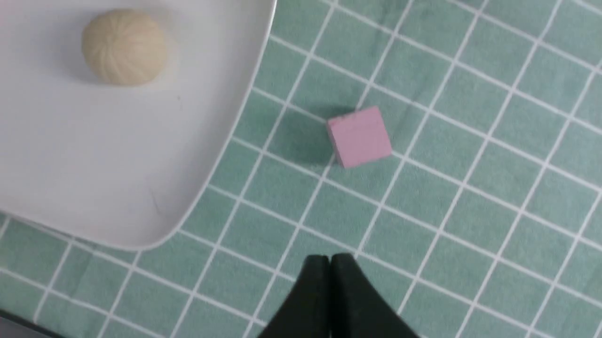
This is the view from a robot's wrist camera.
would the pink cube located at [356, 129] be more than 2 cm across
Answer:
yep
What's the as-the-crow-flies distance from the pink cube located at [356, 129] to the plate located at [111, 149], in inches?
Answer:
7.0 in
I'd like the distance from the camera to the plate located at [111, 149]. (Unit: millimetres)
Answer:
311 mm
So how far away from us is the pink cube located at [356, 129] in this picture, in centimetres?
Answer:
28.5 cm
